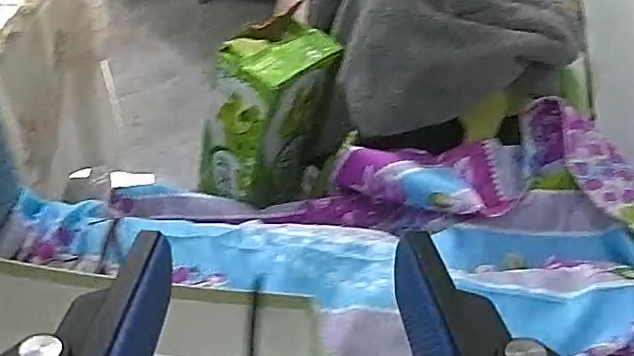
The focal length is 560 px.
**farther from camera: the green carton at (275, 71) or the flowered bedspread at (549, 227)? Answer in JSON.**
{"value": "green carton"}

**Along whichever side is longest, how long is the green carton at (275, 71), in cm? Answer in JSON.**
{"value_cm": 32.4}

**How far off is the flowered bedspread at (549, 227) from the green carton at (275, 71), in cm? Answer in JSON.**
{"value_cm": 44.6}

